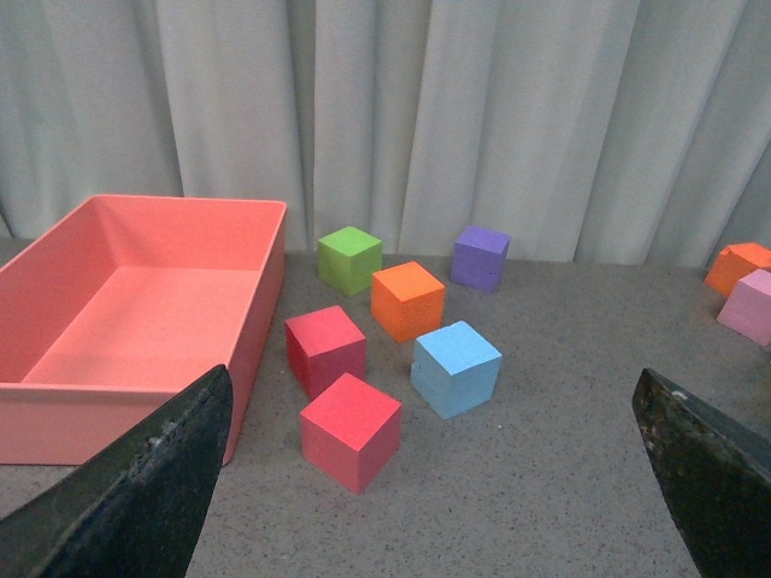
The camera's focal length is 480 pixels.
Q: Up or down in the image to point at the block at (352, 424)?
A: down
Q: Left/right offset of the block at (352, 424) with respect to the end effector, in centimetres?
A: left by 3.5
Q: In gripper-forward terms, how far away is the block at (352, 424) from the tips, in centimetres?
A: 19.3
